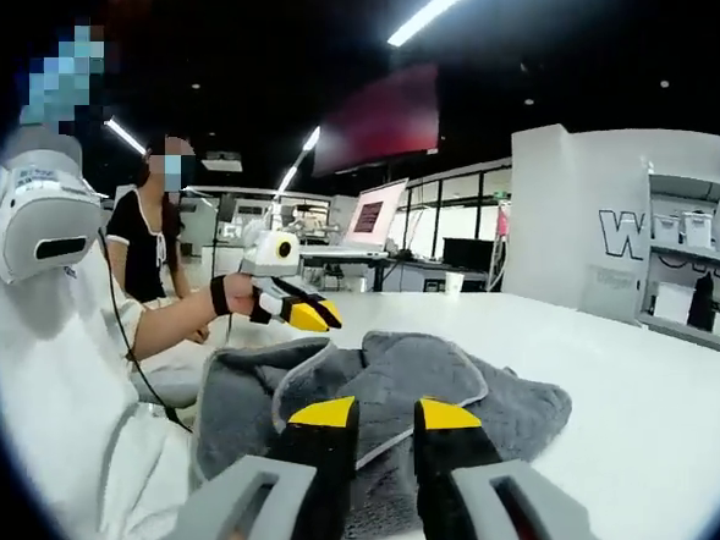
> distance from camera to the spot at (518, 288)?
243 cm
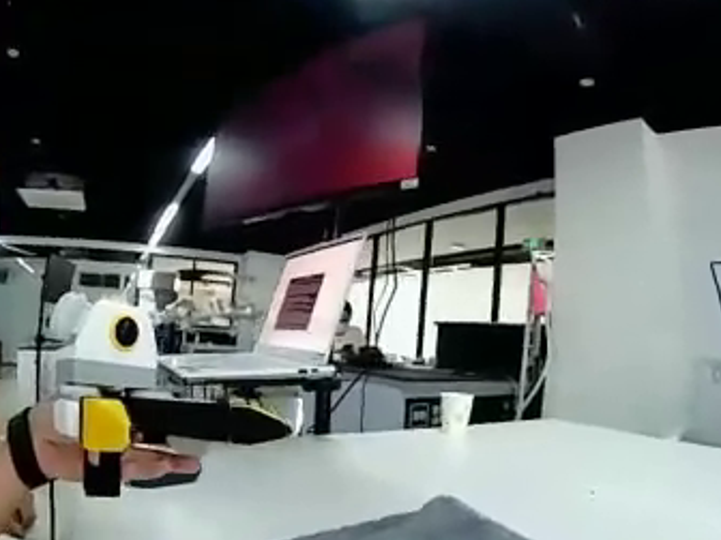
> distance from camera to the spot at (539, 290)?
273 cm
